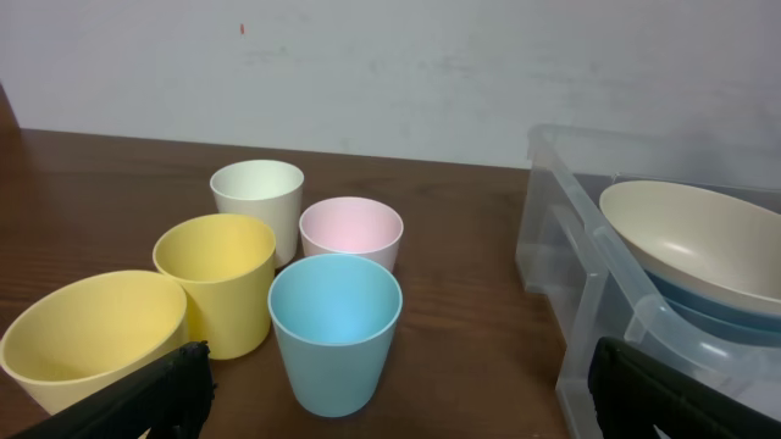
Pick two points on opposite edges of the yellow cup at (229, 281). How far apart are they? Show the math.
Physical size ≈ 10.1 cm
Endpoints: (199, 217), (259, 343)
Size in the image = sqrt((259 - 199)^2 + (343 - 217)^2) = 140 px
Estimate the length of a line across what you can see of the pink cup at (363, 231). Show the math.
Physical size ≈ 7.6 cm
Endpoints: (301, 220), (399, 238)
Size in the image = sqrt((399 - 301)^2 + (238 - 220)^2) = 100 px
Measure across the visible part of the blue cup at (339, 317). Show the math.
Physical size ≈ 10.0 cm
Endpoints: (323, 254), (362, 405)
Size in the image = sqrt((362 - 323)^2 + (405 - 254)^2) = 156 px
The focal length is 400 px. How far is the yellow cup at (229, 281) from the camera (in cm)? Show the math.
Depth = focal length * physical size / size in the image = 400 * 10.1 / 140 = 28.9 cm
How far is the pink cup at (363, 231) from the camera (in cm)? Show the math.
Depth = focal length * physical size / size in the image = 400 * 7.6 / 100 = 30.4 cm
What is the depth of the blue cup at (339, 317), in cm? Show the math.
Depth = focal length * physical size / size in the image = 400 * 10.0 / 156 = 25.6 cm
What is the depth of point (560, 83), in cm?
54.9
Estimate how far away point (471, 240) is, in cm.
44.0
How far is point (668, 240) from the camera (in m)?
0.385
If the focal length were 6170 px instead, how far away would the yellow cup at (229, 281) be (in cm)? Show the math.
Depth = focal length * physical size / size in the image = 6170 * 10.1 / 140 = 445.1 cm
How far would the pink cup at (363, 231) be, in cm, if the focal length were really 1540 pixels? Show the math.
Depth = focal length * physical size / size in the image = 1540 * 7.6 / 100 = 117.0 cm
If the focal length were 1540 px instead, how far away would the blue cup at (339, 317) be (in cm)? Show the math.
Depth = focal length * physical size / size in the image = 1540 * 10.0 / 156 = 98.7 cm
